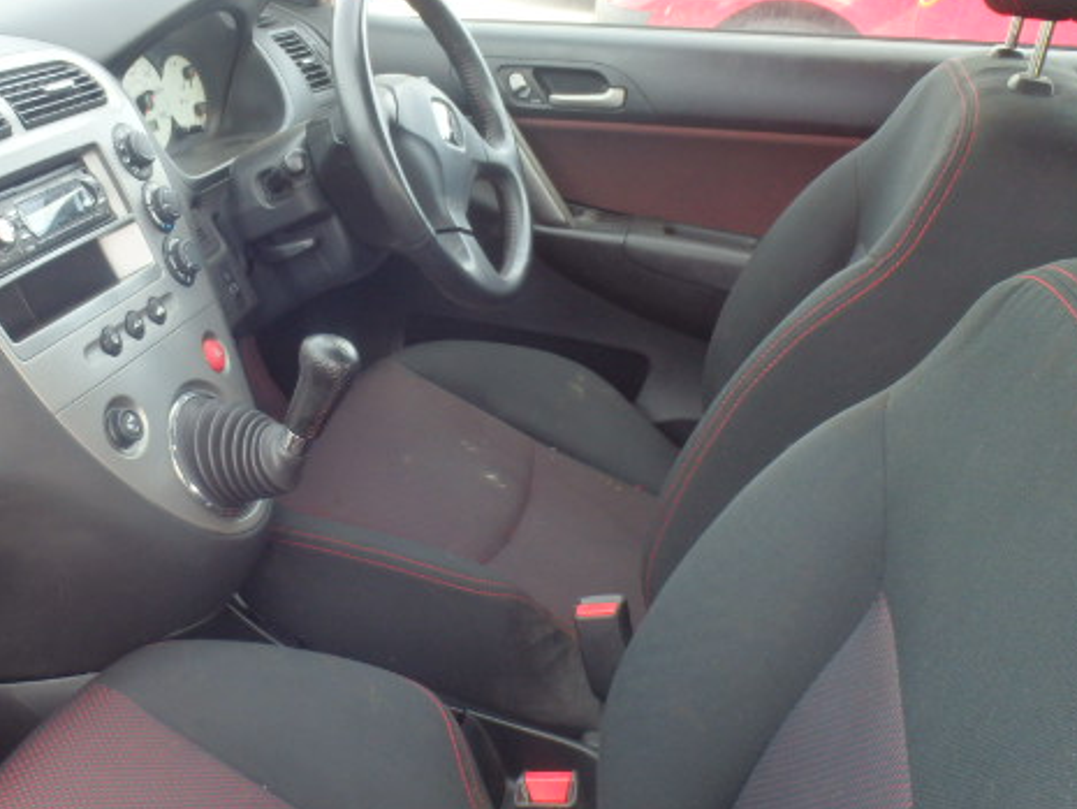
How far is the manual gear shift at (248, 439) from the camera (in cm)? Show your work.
Edges: (172, 450), (361, 366)
Actual size ~ 17.5 cm
Size in the image = sqrt((361 - 172)**2 + (450 - 366)**2) = 207 px
Focal length ~ 1200 px
Depth = focal length * actual size / size in the image = 1200 * 17.5 / 207 = 101.4 cm
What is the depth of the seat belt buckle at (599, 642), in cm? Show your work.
Edges: (592, 595), (604, 701)
Actual size ~ 9.6 cm
Size in the image = sqrt((604 - 592)**2 + (701 - 595)**2) = 107 px
Depth = focal length * actual size / size in the image = 1200 * 9.6 / 107 = 107.7 cm
